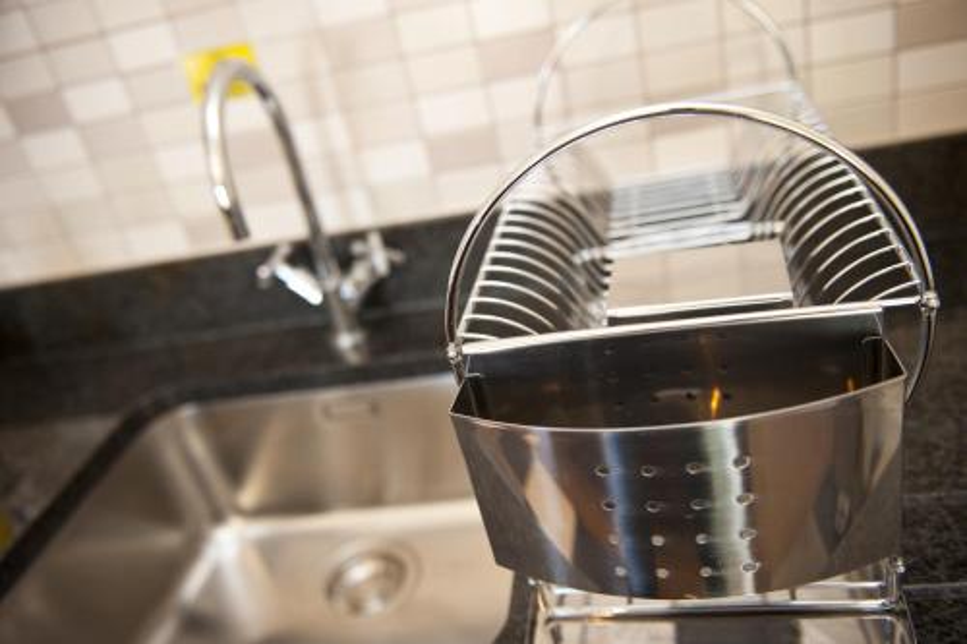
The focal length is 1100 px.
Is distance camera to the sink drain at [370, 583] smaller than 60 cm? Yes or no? No.
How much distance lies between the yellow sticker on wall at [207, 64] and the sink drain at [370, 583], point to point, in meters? 0.566 m.
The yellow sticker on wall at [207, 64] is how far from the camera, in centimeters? 115.0 cm.
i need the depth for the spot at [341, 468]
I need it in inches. 46.9 in.
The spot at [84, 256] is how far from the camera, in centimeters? 126.5 cm.
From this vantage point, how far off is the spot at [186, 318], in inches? 50.1 in.
